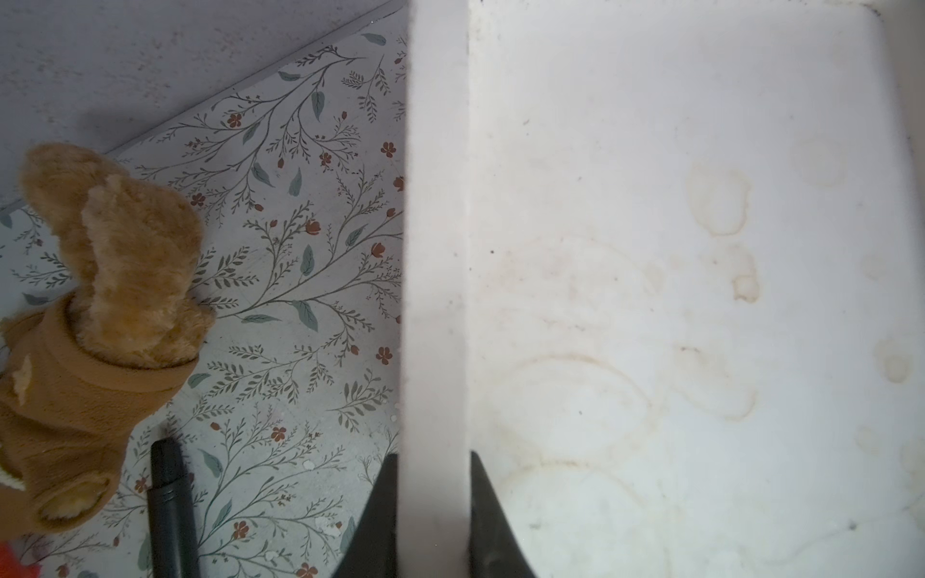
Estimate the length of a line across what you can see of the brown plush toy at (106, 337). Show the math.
Real span ≈ 23.8 cm
Endpoints: (84, 521), (126, 172)
Apparent span = sqrt((126 - 84)^2 + (521 - 172)^2) = 352 px
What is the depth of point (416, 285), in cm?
7.3
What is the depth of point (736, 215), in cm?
10.9
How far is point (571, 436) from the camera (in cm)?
10.5
